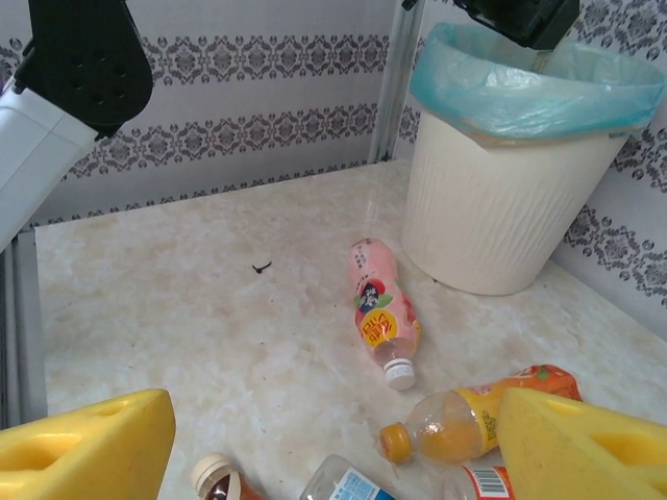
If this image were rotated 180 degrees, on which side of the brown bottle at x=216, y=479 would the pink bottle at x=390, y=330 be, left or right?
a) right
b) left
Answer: b) left
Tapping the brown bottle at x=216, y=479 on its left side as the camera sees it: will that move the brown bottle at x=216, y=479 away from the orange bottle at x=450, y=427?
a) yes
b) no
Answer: b) no
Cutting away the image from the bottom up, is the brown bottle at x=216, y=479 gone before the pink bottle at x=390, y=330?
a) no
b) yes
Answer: b) yes
